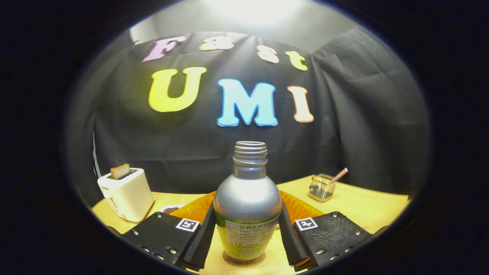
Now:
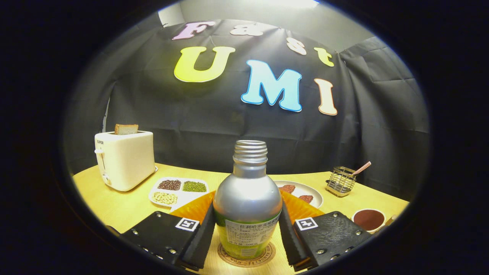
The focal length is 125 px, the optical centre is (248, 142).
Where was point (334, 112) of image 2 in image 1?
[311, 118]
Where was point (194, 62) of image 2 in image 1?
[167, 89]
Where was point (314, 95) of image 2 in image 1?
[289, 104]
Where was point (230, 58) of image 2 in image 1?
[202, 79]
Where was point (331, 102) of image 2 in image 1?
[307, 108]
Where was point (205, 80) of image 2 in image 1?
[181, 108]
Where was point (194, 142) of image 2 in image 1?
[181, 169]
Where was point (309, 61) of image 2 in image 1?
[281, 68]
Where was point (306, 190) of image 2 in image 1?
hidden
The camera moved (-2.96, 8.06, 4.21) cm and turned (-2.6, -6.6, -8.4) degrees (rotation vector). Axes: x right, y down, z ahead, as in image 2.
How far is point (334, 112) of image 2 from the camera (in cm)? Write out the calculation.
Match in image 1: (311, 118)
Lens distortion: too large to triangulate
Depth ≈ 71.8 cm
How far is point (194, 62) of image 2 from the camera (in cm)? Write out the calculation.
Match in image 1: (167, 89)
Lens distortion: too large to triangulate
Depth ≈ 48.1 cm
